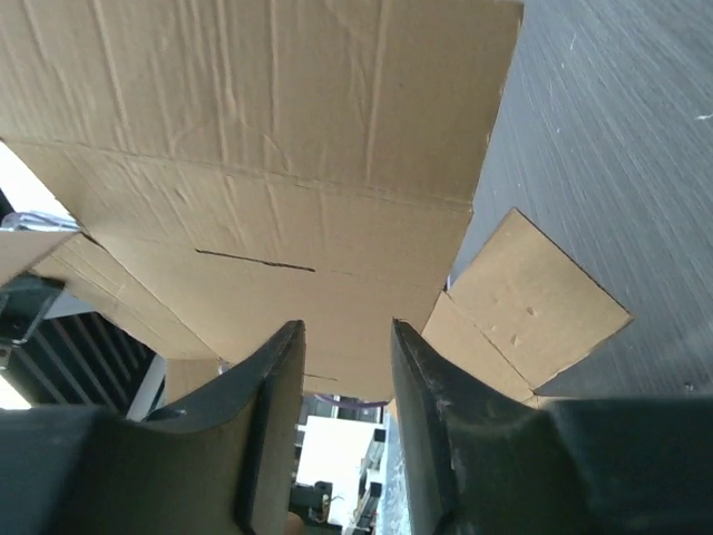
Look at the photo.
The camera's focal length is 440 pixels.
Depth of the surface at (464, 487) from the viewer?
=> 5.9 cm
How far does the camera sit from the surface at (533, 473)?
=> 4.1 cm
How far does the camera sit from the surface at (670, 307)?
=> 19.1 cm
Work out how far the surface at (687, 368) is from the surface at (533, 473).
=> 18.1 cm
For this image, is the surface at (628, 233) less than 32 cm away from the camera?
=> yes
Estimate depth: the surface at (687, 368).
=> 17.5 cm
